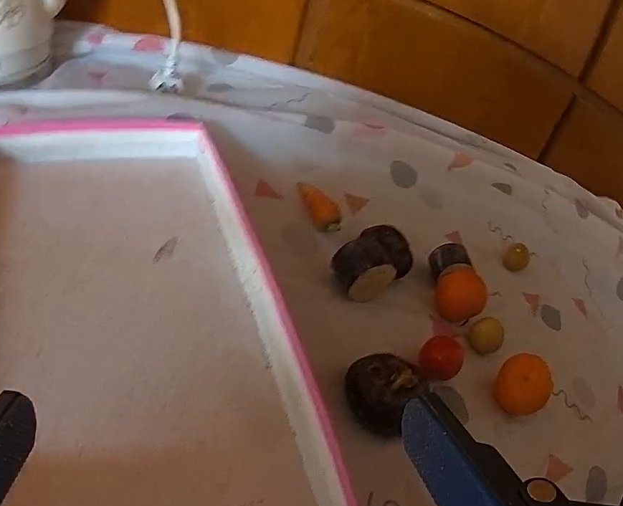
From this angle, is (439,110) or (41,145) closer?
(41,145)

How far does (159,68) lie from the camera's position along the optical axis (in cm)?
44.4

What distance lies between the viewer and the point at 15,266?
0.677 feet

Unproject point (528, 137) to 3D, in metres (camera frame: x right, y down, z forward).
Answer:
(0.318, -0.162, 0.564)

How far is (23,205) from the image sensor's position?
24.0 centimetres

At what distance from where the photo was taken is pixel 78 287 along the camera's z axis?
21.4 centimetres

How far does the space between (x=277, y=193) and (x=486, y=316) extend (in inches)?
7.24

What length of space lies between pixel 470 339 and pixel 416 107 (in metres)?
0.345

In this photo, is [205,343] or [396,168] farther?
[396,168]

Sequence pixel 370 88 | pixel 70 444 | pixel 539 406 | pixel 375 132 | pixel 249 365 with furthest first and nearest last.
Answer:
pixel 370 88 > pixel 375 132 > pixel 539 406 > pixel 249 365 > pixel 70 444

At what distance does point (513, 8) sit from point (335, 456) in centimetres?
53.3

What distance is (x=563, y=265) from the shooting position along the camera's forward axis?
43.4cm

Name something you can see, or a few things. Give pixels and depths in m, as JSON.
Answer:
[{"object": "dark fruit", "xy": [383, 390], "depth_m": 0.213}, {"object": "small red fruit", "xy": [441, 357], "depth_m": 0.251}, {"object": "small carrot", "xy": [320, 204], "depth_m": 0.330}, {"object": "empty pink-rimmed tray", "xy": [279, 332], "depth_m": 0.214}]

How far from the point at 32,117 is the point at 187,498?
12.20 inches

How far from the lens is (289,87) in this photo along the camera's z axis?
476 millimetres

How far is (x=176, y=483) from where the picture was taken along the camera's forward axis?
0.161 meters

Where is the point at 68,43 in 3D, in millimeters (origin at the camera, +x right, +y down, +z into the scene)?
(-271, -252, 416)

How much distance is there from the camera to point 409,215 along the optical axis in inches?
15.50
